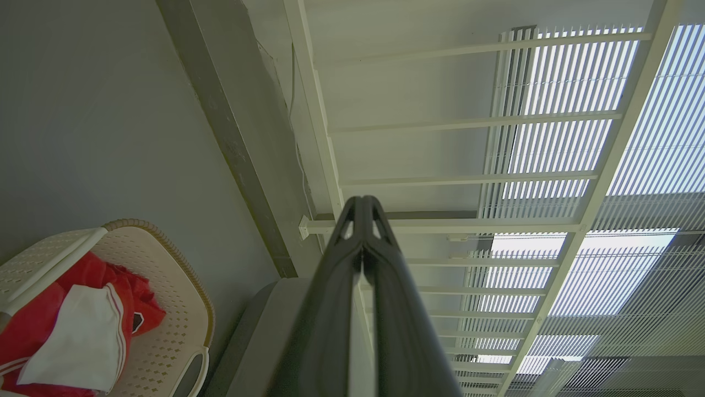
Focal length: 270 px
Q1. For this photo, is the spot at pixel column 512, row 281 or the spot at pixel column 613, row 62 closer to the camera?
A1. The spot at pixel column 613, row 62.

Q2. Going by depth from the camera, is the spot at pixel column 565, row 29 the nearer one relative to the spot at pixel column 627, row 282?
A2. Yes.

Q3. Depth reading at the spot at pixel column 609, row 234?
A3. About 104.1 cm.

